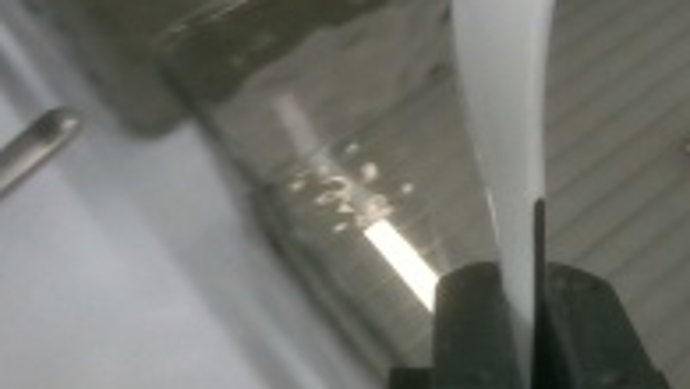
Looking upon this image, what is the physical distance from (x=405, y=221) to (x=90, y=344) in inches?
3.89

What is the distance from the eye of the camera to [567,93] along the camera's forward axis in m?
0.254

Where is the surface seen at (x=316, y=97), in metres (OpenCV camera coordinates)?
(-0.007, -0.028, 0.229)

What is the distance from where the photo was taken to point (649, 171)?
237 millimetres

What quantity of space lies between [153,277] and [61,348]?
3.2 cm

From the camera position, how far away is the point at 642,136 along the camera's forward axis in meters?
0.244

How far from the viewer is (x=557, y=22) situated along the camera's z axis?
0.881ft

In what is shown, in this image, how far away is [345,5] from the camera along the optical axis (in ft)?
0.681

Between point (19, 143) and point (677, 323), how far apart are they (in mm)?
214

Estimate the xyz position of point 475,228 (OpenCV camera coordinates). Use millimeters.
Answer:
(41, 10, 235)

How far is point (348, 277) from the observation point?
23.1 centimetres

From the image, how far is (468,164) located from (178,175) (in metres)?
0.092

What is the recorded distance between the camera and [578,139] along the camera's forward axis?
245 millimetres

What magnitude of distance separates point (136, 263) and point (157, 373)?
3.6 cm

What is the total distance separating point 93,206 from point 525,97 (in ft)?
0.640

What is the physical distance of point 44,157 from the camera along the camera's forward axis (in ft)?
0.864

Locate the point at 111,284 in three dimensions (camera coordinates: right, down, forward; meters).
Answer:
(-0.069, 0.028, 0.239)

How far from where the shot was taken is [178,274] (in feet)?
0.783
